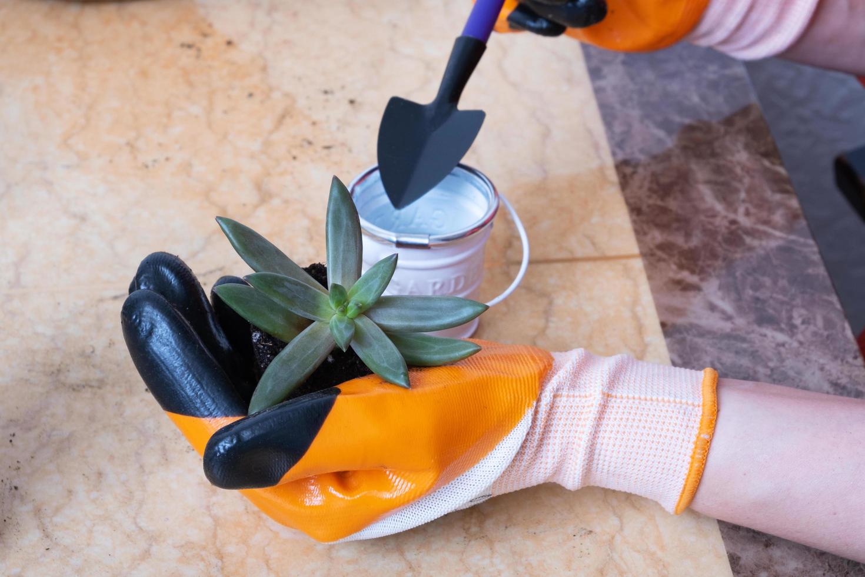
Along the camera's viewing axis, the white metal bucket at 435,235 is 0.487 m out.
The distance from the camera to the succulent plant at 339,309 is 0.427 m.
Between the knit glove cuff at 618,428 and point 728,141, the one more in the foreground is the knit glove cuff at 618,428.
Between the orange gardening glove at 412,431 and point 413,183, the one that comes first in depth is the orange gardening glove at 412,431.
Of the pair point 756,369 and point 611,188, the one farther out is point 611,188.
